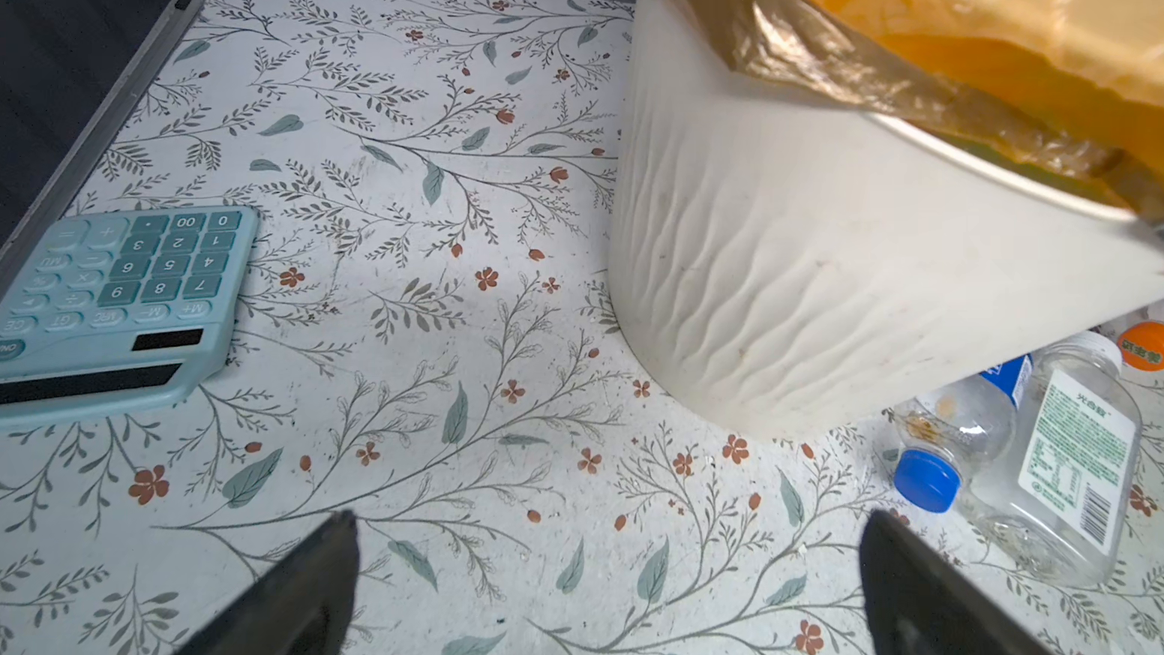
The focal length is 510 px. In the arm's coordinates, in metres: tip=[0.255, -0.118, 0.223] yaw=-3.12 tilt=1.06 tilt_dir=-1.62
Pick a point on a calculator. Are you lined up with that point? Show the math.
Calculator: at (103, 336)
Where the gripper would land if lowered straight down: (553, 596)
Gap right in the picture ≈ -0.257 m
Gap up in the picture ≈ 0.117 m
Picture right, in the arm's axes = (cos(yaw), sin(yaw)) = (cos(-3.12), sin(-3.12)) = (-1.000, -0.022)
Picture up, in the arm's axes = (-sin(yaw), cos(yaw)) = (0.022, -1.000)
Move = gap right · picture right + gap up · picture up = -0.257 · (-1.000, -0.022) + 0.117 · (0.022, -1.000) = (0.260, -0.111) m
New position = tip + move = (0.255, -0.118) + (0.260, -0.111) = (0.515, -0.229) m
Length of the move = √(0.260² + (-0.111)²) = 0.283 m
Lined up (within 0.02 m)? 0.283 ≥ 0.02, so no
